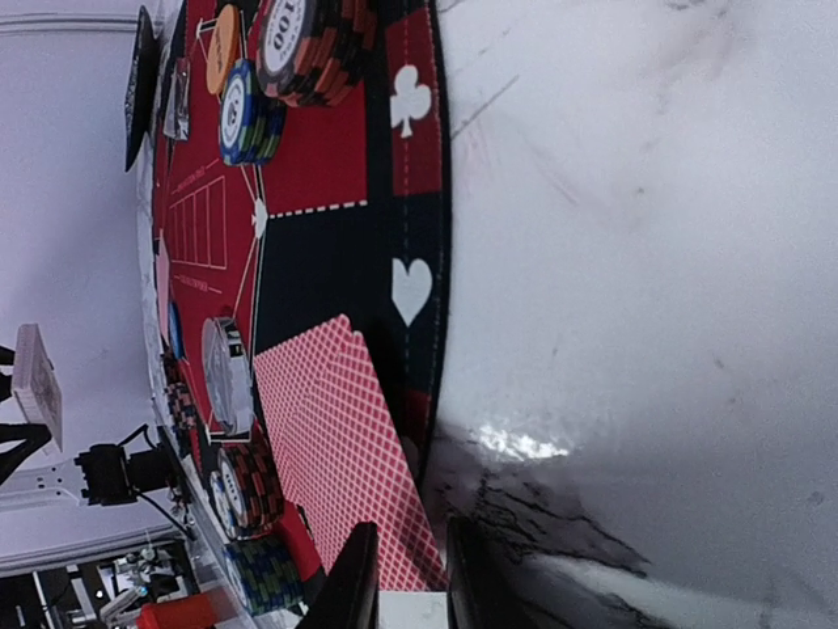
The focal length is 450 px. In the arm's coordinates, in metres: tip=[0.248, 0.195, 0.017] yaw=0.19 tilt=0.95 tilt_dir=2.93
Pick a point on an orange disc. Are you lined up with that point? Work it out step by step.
Orange disc: pixel (223, 53)
Going straight down, the gripper lands at: (419, 537)
Offset right in the picture ≈ -0.147 m
Offset up in the picture ≈ 0.168 m
Picture right, in the arm's axes = (cos(yaw), sin(yaw)) = (cos(0.19), sin(0.19)) = (0.982, 0.189)
Picture up, in the arm's axes = (-sin(yaw), cos(yaw)) = (-0.189, 0.982)
Move = offset right * picture right + offset up * picture up = -0.147 * (0.982, 0.189) + 0.168 * (-0.189, 0.982) = (-0.176, 0.137) m
Goal = tip + move = (0.248, 0.195) + (-0.176, 0.137) = (0.072, 0.332) m
Length of the move = sqrt((-0.176)^2 + 0.137^2) = 0.223 m
Lined up (within 0.02 m)? 0.223 >= 0.02, so no
